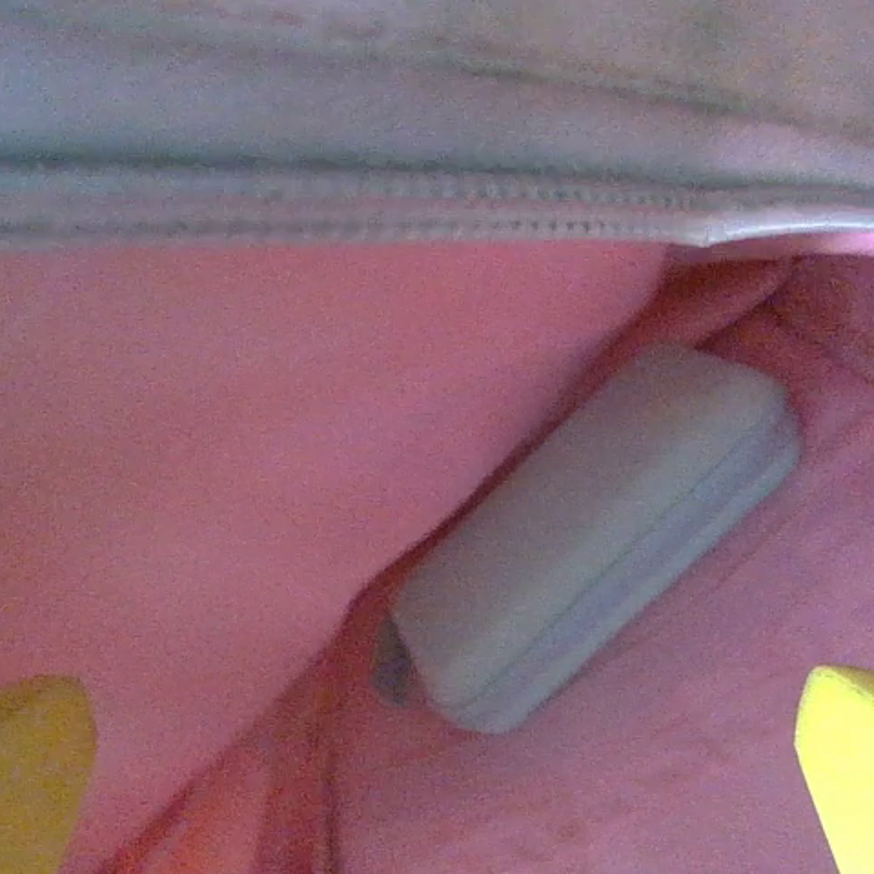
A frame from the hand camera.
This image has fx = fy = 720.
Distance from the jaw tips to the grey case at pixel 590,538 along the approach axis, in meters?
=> Approximately 0.137 meters.
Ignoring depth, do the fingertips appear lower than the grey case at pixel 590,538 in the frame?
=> Yes.
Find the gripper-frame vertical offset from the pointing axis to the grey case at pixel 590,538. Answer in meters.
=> Down: 0.065 meters.
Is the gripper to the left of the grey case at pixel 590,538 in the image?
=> Yes
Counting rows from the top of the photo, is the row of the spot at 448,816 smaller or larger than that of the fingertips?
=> Larger.
